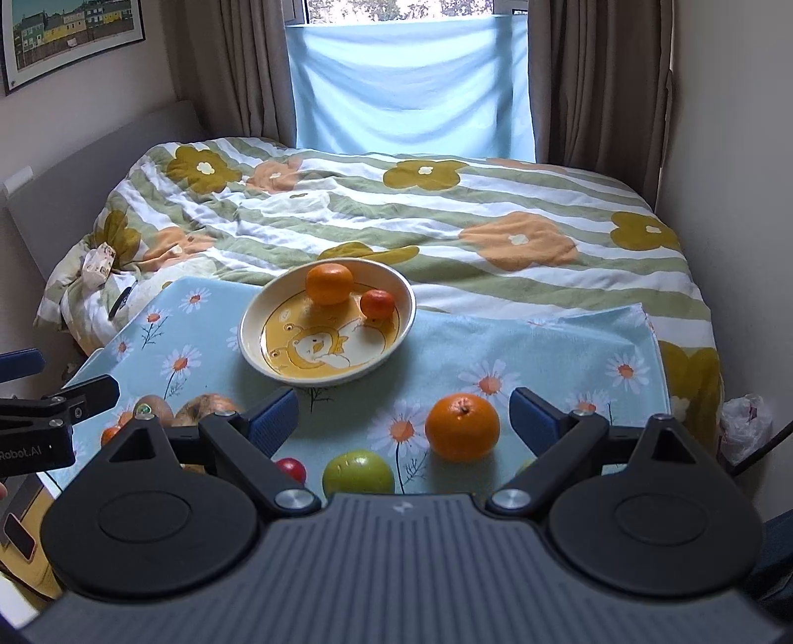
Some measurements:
Towing the green apple at 357,471 and the small mandarin at 377,303 away from the lens together, is the green apple at 357,471 the trailing one?
Answer: yes
If only a small patch of counter is free, is the cream bowl at 253,341 the worse one to put there rather than the small mandarin at 377,303?
Answer: yes
Someone ordered these by distance from the lens, farthest first: the green apple at 357,471, then the small mandarin at 377,303. Is that correct or wrong?
Answer: wrong
